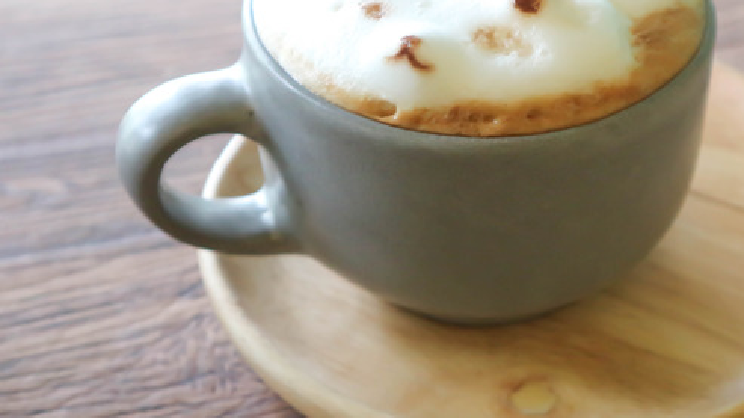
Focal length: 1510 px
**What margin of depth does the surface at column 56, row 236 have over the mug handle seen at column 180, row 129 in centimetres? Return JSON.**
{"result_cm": 6}

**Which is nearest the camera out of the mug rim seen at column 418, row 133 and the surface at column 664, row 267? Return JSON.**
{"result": "mug rim seen at column 418, row 133"}

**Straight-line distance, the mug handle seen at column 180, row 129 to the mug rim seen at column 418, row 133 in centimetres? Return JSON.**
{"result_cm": 5}

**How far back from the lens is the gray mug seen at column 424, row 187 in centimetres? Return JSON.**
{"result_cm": 29}

